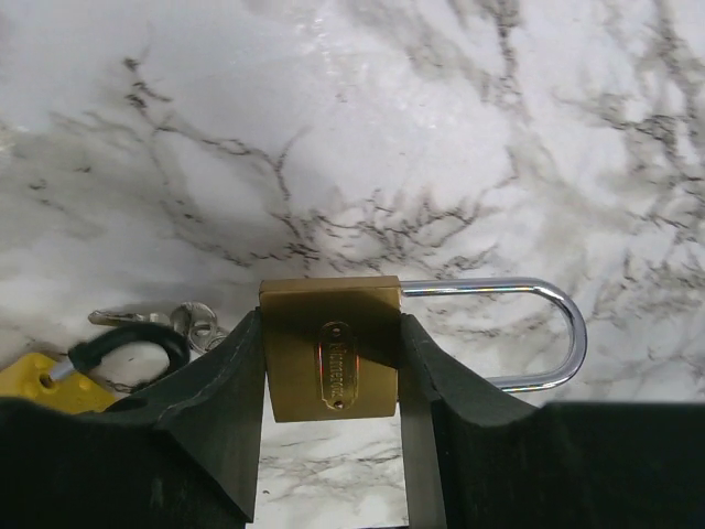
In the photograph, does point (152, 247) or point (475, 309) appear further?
point (475, 309)

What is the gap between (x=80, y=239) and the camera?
0.462 feet

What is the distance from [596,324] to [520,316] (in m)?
0.075

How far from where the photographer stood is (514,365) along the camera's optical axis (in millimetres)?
272

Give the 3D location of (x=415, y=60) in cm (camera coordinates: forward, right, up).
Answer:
(15.4, 2.2, 7.5)

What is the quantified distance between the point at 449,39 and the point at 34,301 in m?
0.172

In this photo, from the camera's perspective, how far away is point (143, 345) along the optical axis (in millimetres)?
168

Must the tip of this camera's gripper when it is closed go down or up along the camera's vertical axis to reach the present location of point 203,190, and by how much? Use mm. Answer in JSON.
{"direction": "up", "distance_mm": 46}

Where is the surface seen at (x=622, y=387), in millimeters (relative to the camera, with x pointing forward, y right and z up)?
(347, 217, -95)

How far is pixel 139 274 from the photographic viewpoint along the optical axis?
0.154 metres

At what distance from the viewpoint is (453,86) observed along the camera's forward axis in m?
0.165

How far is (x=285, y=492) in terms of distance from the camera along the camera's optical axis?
0.247m

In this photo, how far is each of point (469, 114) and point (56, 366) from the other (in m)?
0.178

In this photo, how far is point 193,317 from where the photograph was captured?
0.557ft

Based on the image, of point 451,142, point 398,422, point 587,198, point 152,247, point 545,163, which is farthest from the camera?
point 398,422

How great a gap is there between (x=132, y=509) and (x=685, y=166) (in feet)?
0.978

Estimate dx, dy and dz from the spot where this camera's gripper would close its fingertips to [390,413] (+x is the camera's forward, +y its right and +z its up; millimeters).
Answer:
(10, 19, -35)

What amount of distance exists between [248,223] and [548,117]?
0.137m

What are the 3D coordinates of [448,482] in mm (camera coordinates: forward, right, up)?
(70, 15, -35)

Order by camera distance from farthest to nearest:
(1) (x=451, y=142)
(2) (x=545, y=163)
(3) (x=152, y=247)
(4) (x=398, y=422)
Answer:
(4) (x=398, y=422) > (2) (x=545, y=163) > (1) (x=451, y=142) > (3) (x=152, y=247)

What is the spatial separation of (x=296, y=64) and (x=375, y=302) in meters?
0.082

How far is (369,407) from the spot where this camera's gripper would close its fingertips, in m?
0.034

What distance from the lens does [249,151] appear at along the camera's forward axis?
0.148m

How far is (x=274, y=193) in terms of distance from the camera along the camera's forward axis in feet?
0.520

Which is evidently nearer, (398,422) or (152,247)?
(152,247)

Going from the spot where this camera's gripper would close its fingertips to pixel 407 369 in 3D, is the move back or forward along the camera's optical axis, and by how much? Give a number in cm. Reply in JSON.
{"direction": "back", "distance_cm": 3.4}

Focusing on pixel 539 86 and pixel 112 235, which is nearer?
pixel 112 235
